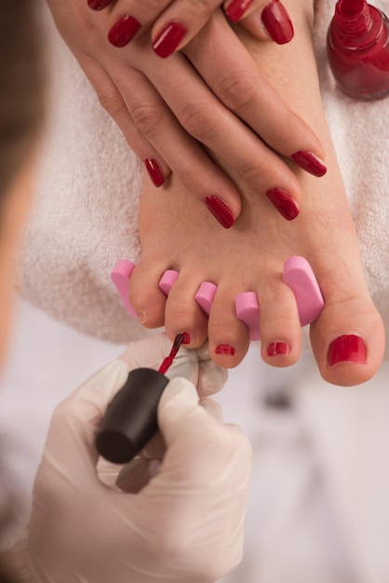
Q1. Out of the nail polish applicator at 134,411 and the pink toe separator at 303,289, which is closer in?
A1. nail polish applicator

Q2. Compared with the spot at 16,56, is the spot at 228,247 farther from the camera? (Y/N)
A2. Y.

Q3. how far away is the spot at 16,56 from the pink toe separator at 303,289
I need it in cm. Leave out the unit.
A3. 16.6

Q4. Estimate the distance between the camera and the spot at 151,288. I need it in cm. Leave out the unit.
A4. 42.0

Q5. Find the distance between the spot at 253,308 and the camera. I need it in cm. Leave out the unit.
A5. 40.2

